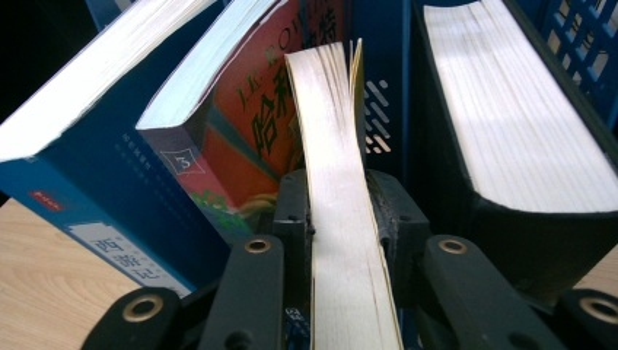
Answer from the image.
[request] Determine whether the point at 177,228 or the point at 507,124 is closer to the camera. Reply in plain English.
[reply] Closer: the point at 507,124
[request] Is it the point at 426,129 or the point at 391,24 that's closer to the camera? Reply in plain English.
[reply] Pretty sure it's the point at 426,129.
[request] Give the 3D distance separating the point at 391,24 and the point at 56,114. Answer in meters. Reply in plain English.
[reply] I get 0.206m.
